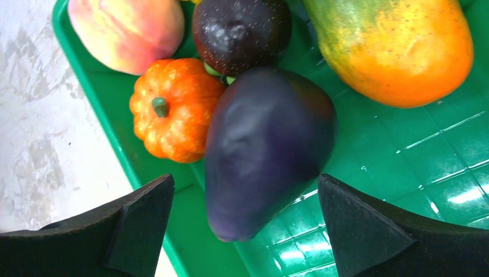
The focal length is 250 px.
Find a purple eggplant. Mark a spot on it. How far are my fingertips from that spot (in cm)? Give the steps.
Where the fingertips would meet: pixel (245, 186), depth ≈ 14.8 cm
Purple eggplant: pixel (274, 127), depth ≈ 12.5 cm
Ahead = object depth − fingertip depth = 12.5 − 14.8 = -2.3 cm
Right of the fingertips ≈ 1.4 cm
Down from the fingertips ≈ -3.3 cm
Straight-line distance = √(ahead² + right² + down²) = √((-2.3)² + 1.4² + (-3.3)²) = 4.3 cm
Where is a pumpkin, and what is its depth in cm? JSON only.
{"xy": [177, 93], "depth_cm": 17.2}
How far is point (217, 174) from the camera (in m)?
0.147
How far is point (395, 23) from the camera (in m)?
0.112
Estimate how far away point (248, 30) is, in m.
0.143
